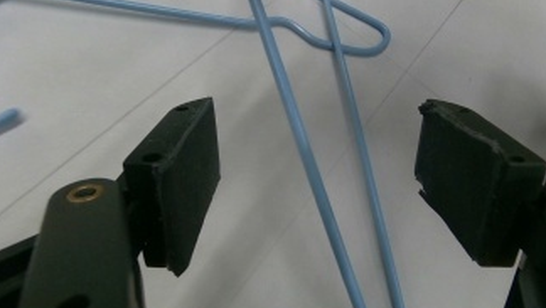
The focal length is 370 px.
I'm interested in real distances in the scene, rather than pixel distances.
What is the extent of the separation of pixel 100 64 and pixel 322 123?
116 millimetres

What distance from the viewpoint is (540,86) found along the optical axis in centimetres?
24.8

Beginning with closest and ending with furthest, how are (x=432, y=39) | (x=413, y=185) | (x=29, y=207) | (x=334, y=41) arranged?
1. (x=29, y=207)
2. (x=413, y=185)
3. (x=334, y=41)
4. (x=432, y=39)

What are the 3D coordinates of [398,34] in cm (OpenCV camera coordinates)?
(8.4, -8.0, 24.0)

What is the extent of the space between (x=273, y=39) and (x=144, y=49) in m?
0.072

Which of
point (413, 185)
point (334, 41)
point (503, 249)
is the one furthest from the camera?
point (334, 41)

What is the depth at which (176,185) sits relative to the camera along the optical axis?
0.081m

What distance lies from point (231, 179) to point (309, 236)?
0.045 m

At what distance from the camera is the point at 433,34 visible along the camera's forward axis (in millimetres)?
247

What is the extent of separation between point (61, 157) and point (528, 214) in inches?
6.67

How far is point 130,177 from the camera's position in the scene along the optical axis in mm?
78

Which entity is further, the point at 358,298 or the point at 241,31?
the point at 241,31

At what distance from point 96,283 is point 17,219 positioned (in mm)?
119

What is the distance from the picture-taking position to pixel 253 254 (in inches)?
6.32

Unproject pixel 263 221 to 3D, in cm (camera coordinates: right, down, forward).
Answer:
(-0.4, 3.1, 16.8)

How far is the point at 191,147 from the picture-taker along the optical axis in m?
0.092

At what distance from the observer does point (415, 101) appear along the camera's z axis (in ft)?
0.714

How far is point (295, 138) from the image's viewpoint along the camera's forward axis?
7.46 inches

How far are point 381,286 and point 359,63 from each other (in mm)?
130

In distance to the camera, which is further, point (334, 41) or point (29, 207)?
point (334, 41)

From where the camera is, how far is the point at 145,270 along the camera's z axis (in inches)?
5.87

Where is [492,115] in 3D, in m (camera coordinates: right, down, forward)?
(0.141, -0.025, 0.227)

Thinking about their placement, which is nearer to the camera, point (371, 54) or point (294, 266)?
point (294, 266)
